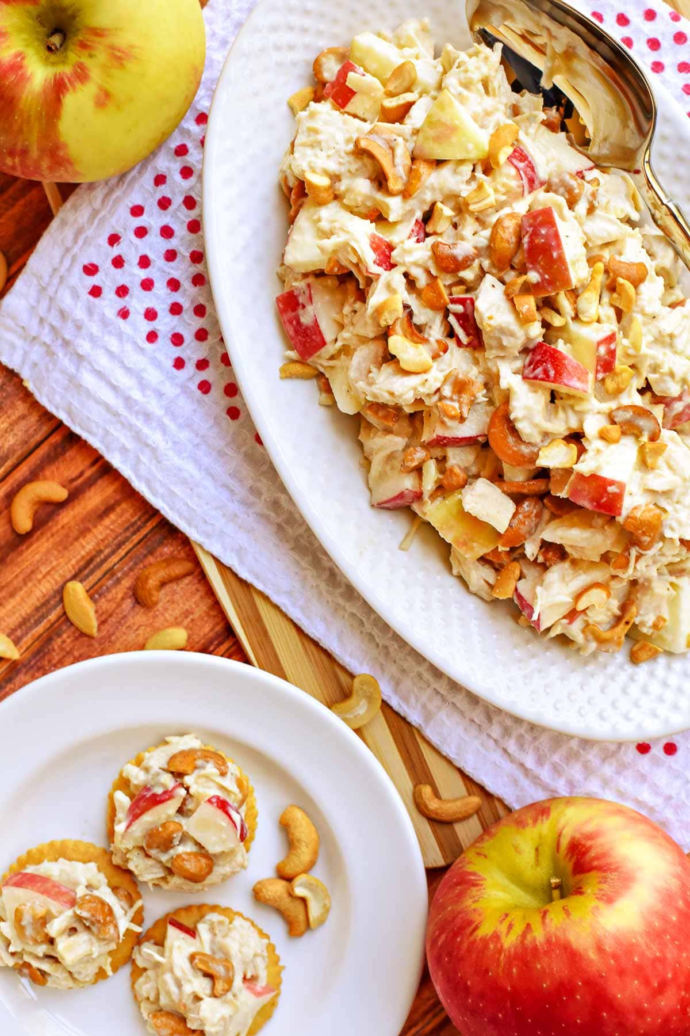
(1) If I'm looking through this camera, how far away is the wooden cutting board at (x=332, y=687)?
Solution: 20.0 in.
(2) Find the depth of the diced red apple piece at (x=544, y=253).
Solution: 17.8 in.
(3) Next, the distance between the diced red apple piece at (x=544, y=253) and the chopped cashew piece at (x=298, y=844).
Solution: 8.1 in.
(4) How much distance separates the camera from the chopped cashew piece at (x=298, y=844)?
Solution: 19.7 in.
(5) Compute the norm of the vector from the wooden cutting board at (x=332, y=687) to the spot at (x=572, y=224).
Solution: 6.7 in.
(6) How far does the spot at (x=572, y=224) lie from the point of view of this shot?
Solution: 18.1 in.
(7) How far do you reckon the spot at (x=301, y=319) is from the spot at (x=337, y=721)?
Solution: 5.0 in.
